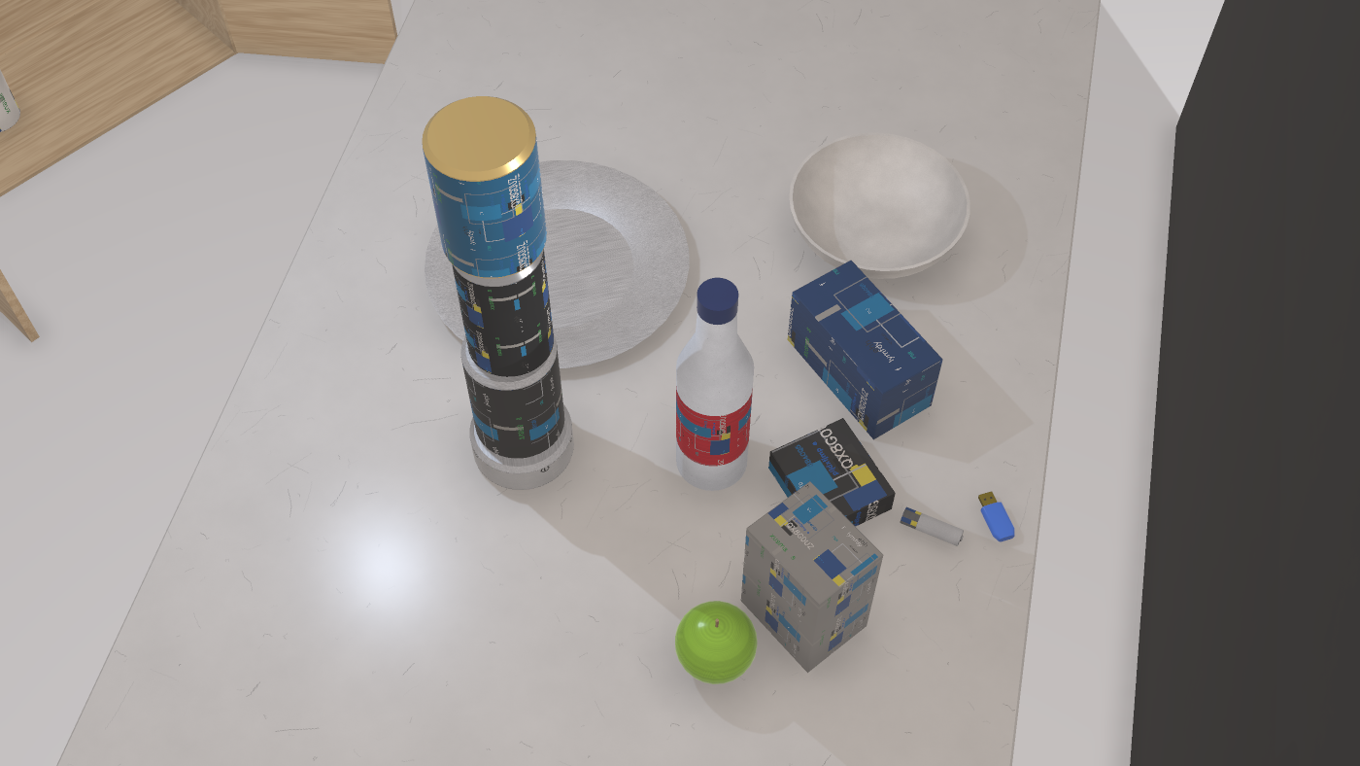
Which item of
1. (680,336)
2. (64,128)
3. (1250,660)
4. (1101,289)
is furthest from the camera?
(64,128)

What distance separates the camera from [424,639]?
4.019 ft

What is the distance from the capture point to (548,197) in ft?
4.81

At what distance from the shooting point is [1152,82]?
2.66 metres

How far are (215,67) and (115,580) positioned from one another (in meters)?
0.97

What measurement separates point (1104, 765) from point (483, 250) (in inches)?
50.81

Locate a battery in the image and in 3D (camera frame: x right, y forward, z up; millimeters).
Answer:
(932, 526), at (204, 1266, -116)

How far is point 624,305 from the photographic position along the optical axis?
139.8cm

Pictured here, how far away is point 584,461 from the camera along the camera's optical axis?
1315 millimetres

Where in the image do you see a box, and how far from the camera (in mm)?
[809, 575], 1120 mm

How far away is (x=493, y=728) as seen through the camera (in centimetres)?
118.4

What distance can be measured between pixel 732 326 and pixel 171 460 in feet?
4.43

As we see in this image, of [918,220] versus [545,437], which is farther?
[918,220]

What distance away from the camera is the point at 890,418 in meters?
1.31

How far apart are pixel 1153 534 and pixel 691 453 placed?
108.6cm

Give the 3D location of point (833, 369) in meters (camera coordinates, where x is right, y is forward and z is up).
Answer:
(0.131, 1.329, 0.011)

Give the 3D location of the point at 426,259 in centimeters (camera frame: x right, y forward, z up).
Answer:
(-22.9, 141.7, 11.2)

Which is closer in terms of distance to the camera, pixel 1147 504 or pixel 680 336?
pixel 680 336

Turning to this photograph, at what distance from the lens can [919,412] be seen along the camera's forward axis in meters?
1.34
